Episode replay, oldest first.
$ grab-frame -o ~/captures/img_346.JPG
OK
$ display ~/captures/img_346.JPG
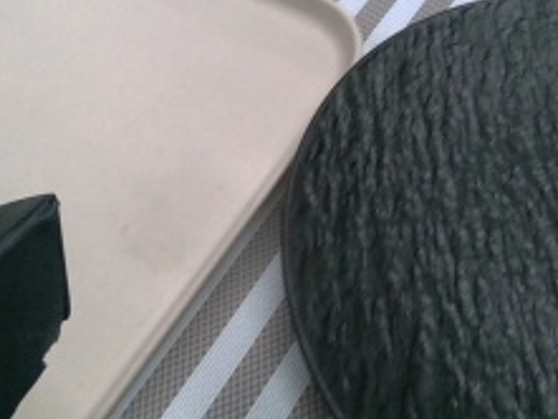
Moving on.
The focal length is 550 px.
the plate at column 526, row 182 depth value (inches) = 7.5
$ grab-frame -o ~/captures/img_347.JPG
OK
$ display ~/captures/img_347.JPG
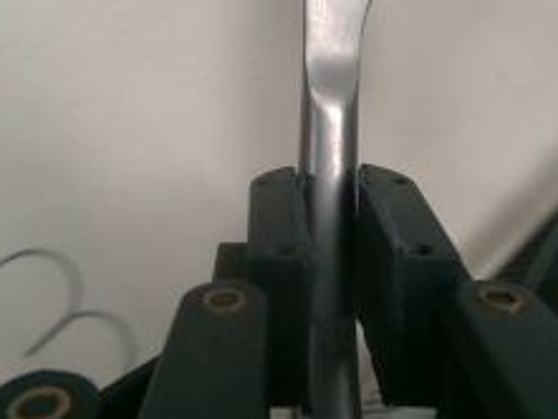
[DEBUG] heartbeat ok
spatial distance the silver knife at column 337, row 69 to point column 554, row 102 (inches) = 3.1
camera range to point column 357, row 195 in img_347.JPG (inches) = 3.9
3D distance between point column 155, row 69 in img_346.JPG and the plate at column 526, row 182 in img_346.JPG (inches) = 6.3
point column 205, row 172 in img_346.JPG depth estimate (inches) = 8.5
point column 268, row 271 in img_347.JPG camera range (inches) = 3.1
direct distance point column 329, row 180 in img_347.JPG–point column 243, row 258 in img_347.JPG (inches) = 0.8
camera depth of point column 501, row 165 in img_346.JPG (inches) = 7.7
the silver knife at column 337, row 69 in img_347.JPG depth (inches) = 3.9
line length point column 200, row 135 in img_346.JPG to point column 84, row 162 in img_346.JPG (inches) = 1.9
